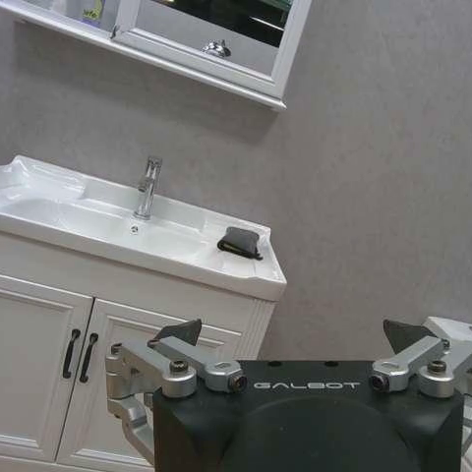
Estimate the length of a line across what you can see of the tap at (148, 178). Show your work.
True size ≈ 19.1 cm
Edge pixels: (140, 219), (153, 156)
Size in the image = √((153 − 140)² + (219 − 156)²) = 64 px
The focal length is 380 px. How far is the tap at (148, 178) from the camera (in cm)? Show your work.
Depth = focal length × true size ÷ size in the image = 380 × 19.1 ÷ 64 = 113.4 cm
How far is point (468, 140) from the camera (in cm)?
129.2
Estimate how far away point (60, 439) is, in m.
0.868
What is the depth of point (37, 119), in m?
1.113
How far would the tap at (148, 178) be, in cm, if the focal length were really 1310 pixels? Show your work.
Depth = focal length × true size ÷ size in the image = 1310 × 19.1 ÷ 64 = 391.0 cm
